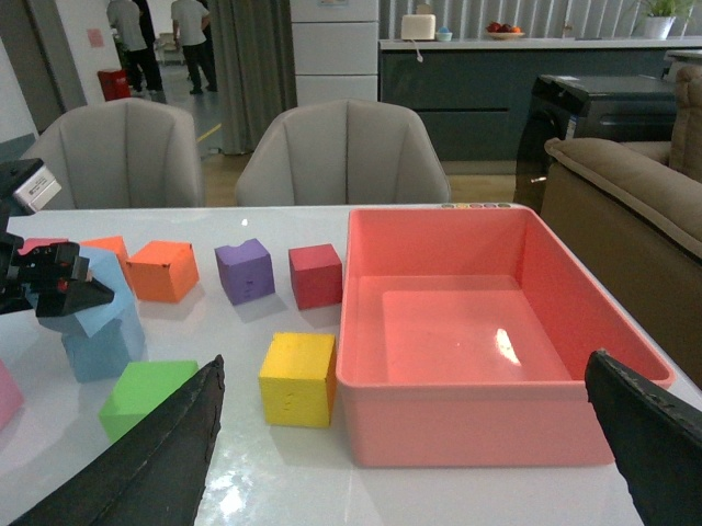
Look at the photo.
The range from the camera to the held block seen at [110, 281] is 0.42 m.
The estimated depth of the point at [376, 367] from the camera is 0.47 m.
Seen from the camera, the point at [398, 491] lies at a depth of 0.35 m.
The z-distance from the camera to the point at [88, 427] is 0.41 m.
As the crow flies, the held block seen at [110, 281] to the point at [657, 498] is 0.44 m.
